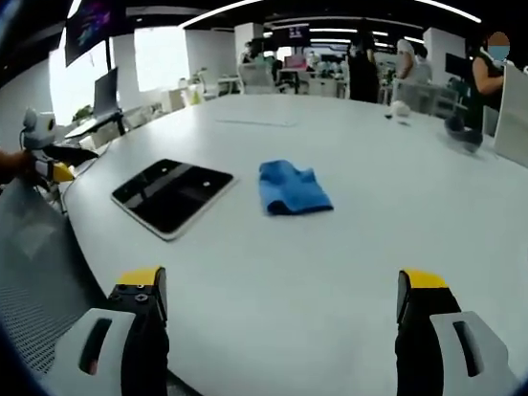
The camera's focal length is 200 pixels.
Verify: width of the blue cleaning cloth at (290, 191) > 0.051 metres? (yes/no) yes
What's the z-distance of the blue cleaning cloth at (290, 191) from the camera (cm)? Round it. Looks like 27 centimetres.
